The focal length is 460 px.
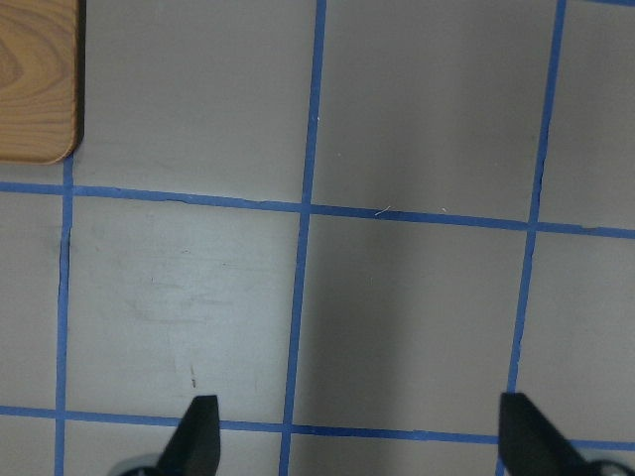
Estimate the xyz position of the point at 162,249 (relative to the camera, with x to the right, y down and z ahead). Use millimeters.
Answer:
(-165, 13, 474)

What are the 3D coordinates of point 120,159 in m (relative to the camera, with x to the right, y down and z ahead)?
(-0.204, -0.079, 0.464)

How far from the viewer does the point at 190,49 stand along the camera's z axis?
0.457m

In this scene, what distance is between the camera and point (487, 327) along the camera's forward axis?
495mm

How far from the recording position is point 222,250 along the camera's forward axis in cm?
47.7

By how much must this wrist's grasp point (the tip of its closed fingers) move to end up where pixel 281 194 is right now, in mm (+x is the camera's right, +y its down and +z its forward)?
(-54, -102, 313)

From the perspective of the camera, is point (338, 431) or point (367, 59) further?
point (338, 431)

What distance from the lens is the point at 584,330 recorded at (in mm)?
500

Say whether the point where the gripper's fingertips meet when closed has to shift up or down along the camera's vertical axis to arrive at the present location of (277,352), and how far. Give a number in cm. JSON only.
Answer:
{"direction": "down", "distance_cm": 6.5}

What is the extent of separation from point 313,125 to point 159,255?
207 mm

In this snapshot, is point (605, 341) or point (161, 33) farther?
point (605, 341)

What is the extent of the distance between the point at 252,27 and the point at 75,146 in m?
0.213

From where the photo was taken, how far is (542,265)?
49.1 centimetres

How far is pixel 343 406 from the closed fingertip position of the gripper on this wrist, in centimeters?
36.0

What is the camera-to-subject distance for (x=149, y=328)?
0.481 metres

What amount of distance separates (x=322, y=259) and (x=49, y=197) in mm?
285

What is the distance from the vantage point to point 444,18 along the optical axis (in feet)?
1.519

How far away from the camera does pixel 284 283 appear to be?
0.483 meters

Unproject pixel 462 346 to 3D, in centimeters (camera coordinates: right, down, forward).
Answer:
(15.2, 11.9, 49.6)

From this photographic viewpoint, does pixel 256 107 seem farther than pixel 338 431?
No

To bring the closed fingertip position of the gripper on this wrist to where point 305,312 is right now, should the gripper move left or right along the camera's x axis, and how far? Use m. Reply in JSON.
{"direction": "left", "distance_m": 0.030}

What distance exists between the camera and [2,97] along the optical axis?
451mm

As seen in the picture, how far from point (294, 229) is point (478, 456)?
1.066ft

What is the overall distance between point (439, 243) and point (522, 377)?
0.578ft

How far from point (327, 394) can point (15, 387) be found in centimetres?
33.0
